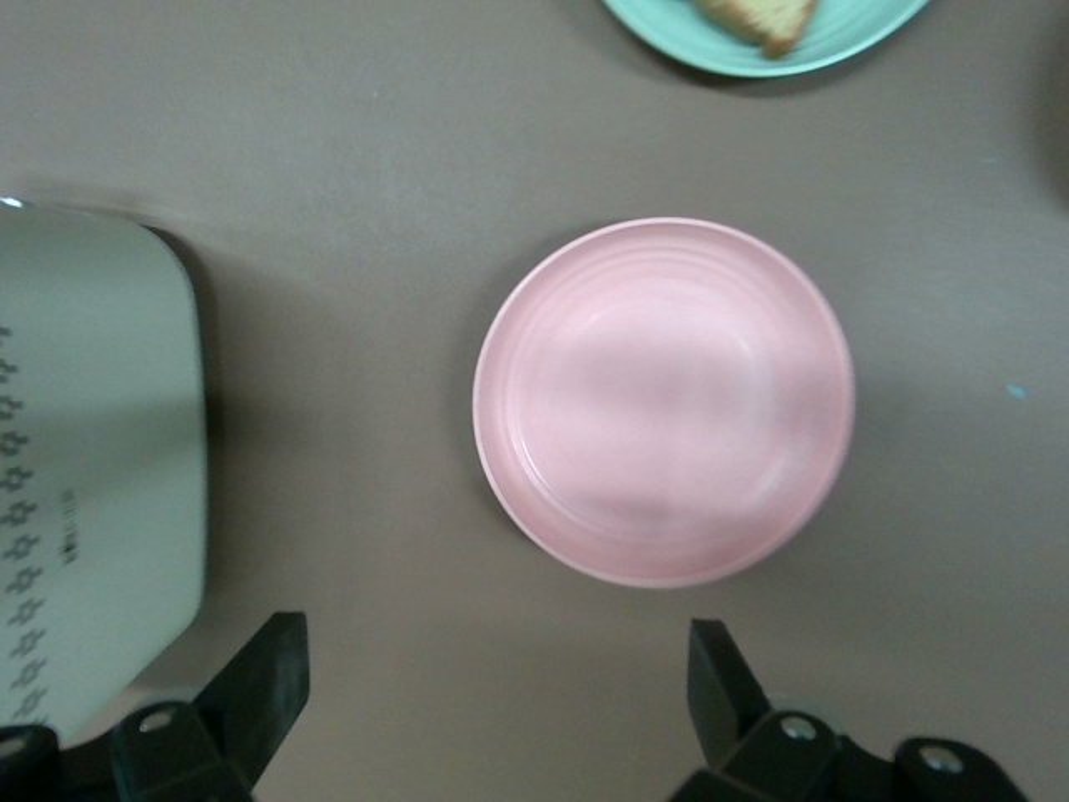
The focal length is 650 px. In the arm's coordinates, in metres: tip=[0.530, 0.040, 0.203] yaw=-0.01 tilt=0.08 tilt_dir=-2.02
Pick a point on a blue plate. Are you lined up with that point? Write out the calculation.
Blue plate: at (844, 25)
Going straight down, the gripper lands at: (534, 459)
Gap right in the picture ≈ 0.154 m
Gap up in the picture ≈ 0.217 m
Picture right, in the arm's axes = (cos(yaw), sin(yaw)) = (cos(-0.01), sin(-0.01)) = (1.000, -0.010)
Picture up, in the arm's axes = (-sin(yaw), cos(yaw)) = (0.010, 1.000)
Move = gap right × picture right + gap up × picture up = 0.154 × (1.000, -0.010) + 0.217 × (0.010, 1.000) = (0.156, 0.215) m
Goal = tip + move = (0.530, 0.040) + (0.156, 0.215) = (0.686, 0.255) m
Length of the move = √(0.156² + 0.215²) = 0.266 m
Lined up (within 0.02 m)? 0.266 ≥ 0.02, so no
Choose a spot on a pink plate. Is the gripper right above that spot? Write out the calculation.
Pink plate: at (662, 408)
Going straight down, the gripper lands at: (534, 459)
Gap right in the picture ≈ 0.072 m
Gap up in the picture ≈ 0.029 m
Picture right, in the arm's axes = (cos(yaw), sin(yaw)) = (cos(-0.01), sin(-0.01)) = (1.000, -0.010)
Picture up, in the arm's axes = (-sin(yaw), cos(yaw)) = (0.010, 1.000)
Move = gap right × picture right + gap up × picture up = 0.072 × (1.000, -0.010) + 0.029 × (0.010, 1.000) = (0.072, 0.028) m
Goal = tip + move = (0.530, 0.040) + (0.072, 0.028) = (0.602, 0.068) m
Length of the move = √(0.072² + 0.028²) = 0.077 m
Lined up (within 0.02 m)? 0.077 ≥ 0.02, so no
